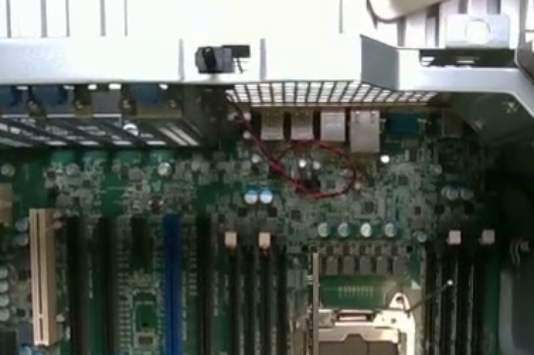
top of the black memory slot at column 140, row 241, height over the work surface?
Measured up from the work surface, the highest point of the black memory slot at column 140, row 241 is at 2 centimeters.

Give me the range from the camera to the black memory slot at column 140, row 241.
From the lens, the black memory slot at column 140, row 241 is about 36 centimeters away.

